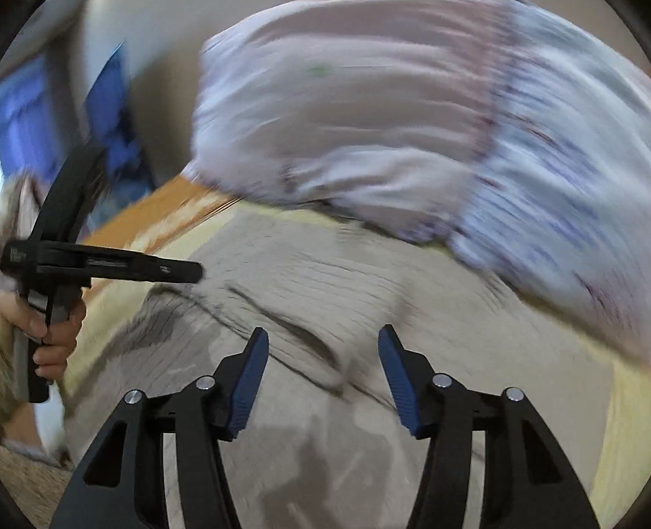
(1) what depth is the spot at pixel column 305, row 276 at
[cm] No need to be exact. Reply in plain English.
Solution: In this image, the depth of the spot at pixel column 305, row 276 is roughly 27 centimeters.
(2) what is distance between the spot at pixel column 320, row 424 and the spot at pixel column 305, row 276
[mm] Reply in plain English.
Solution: As the crow flies, the spot at pixel column 320, row 424 to the spot at pixel column 305, row 276 is 151 millimeters.
